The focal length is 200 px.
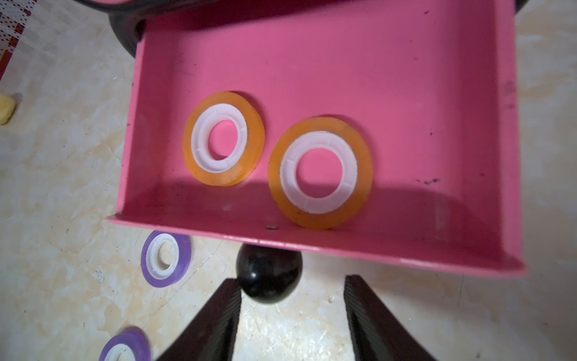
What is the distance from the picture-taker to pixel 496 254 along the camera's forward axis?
7.0 centimetres

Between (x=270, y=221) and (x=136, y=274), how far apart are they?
0.20m

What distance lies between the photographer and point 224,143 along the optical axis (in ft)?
0.43

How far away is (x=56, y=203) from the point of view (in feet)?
0.90

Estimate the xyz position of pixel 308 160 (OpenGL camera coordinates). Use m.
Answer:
(0.011, 0.009, -0.114)

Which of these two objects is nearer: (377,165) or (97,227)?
(377,165)

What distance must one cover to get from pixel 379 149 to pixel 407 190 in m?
0.02

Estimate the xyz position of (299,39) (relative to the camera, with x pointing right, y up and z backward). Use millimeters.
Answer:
(6, 77, -121)

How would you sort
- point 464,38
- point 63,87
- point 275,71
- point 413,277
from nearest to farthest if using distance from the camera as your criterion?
point 464,38, point 275,71, point 413,277, point 63,87

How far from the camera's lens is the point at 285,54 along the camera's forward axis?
12.3cm

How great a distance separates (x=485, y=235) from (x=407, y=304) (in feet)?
0.32

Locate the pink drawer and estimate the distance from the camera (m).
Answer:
(406, 94), 0.103 m

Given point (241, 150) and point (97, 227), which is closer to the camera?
point (241, 150)

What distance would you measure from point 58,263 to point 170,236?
0.17 metres

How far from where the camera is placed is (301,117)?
0.391ft

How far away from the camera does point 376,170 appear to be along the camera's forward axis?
0.11m

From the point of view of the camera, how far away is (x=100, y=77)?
0.31 m

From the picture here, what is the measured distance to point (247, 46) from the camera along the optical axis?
131mm
